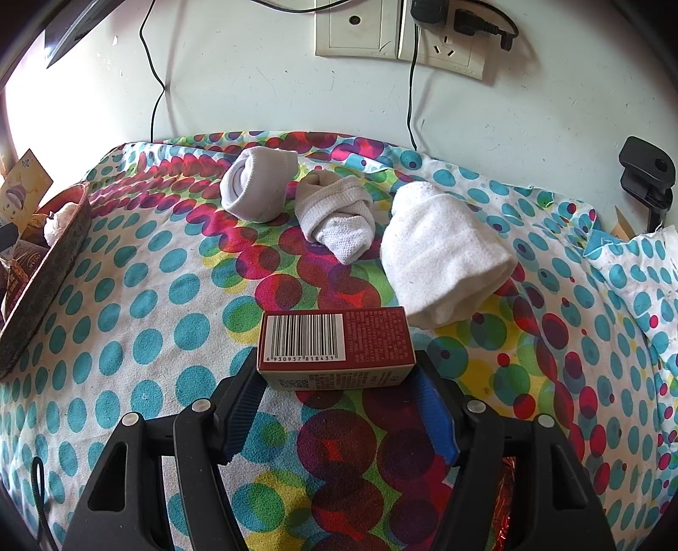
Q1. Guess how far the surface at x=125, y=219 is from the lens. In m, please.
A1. Roughly 0.204 m

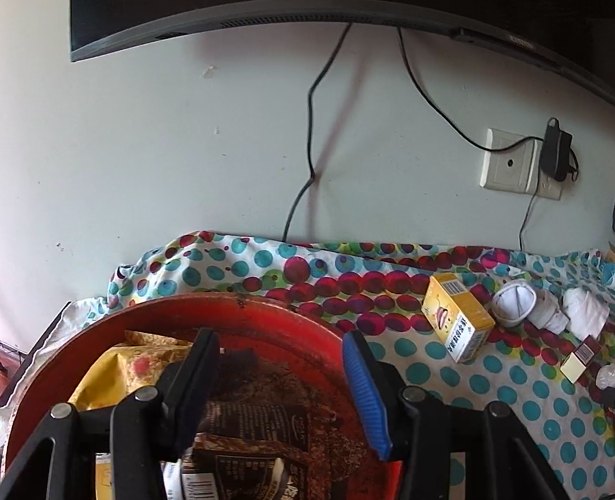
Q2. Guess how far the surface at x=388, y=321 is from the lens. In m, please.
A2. Roughly 0.319 m

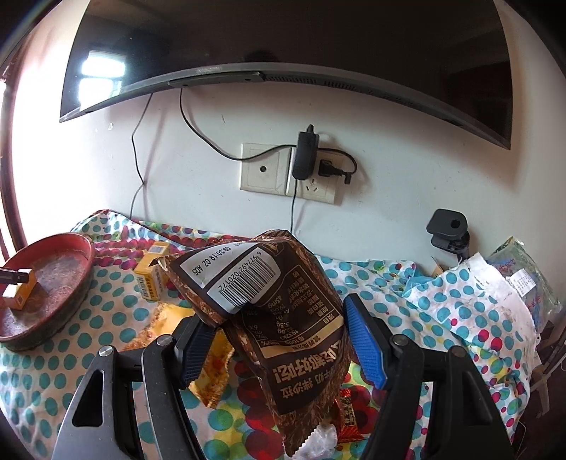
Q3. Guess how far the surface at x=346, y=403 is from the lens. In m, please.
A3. Roughly 0.160 m

